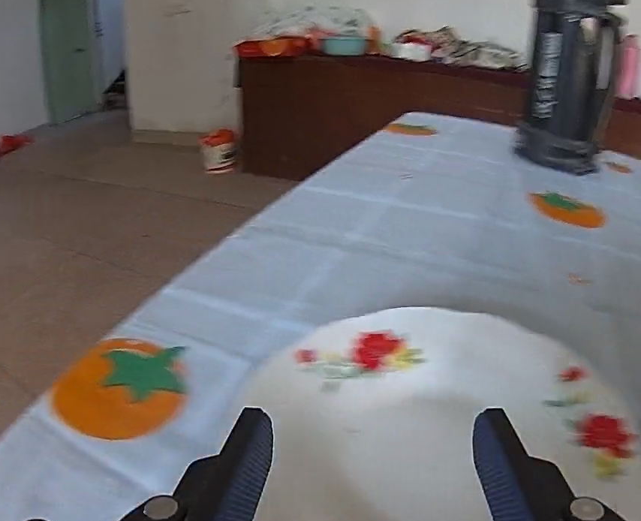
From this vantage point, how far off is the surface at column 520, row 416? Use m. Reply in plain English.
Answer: The surface at column 520, row 416 is at a depth of 0.199 meters.
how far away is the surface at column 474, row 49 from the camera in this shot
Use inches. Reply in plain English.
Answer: The range from the camera to the surface at column 474, row 49 is 86.0 inches.
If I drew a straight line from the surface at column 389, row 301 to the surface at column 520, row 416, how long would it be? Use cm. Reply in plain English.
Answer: From the surface at column 389, row 301 to the surface at column 520, row 416 it is 12.3 centimeters.
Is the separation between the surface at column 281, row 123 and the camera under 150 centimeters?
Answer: no
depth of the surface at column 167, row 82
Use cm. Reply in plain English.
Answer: The distance between the lens and the surface at column 167, row 82 is 343.5 centimeters.
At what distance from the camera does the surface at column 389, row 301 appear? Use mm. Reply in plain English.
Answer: The z-distance from the camera to the surface at column 389, row 301 is 300 millimeters.
